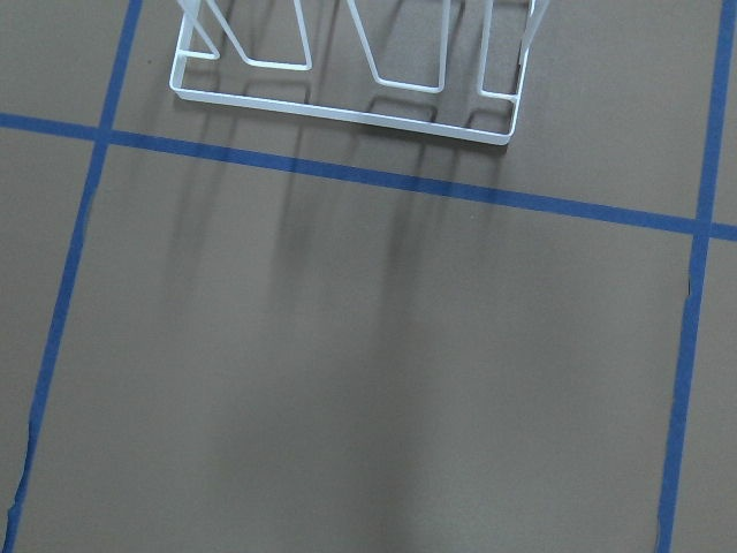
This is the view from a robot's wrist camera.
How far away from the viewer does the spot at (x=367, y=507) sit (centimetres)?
33.0 centimetres.
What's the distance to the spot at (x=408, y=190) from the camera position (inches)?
13.7 inches.
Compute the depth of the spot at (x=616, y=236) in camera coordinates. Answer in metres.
0.337 metres.
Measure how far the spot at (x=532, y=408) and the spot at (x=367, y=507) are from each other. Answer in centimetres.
11.9 centimetres.
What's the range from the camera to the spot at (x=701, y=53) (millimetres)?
345 millimetres.
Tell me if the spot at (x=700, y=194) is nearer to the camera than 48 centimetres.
Yes.
